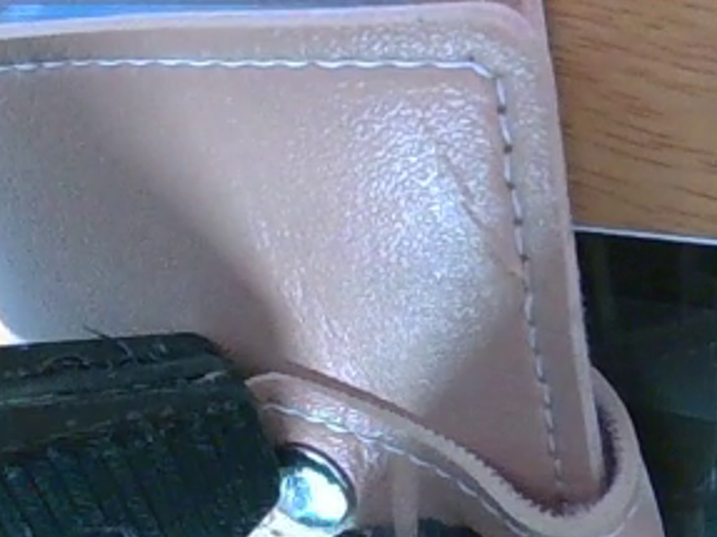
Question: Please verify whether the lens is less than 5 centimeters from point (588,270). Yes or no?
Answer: No

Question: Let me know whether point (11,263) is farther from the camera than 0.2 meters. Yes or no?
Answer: No

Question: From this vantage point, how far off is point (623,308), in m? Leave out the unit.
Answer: 0.088

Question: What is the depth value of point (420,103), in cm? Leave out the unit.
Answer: 7.0

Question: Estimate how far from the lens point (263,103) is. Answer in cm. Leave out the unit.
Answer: 7.7

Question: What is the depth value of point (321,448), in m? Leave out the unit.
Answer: 0.093

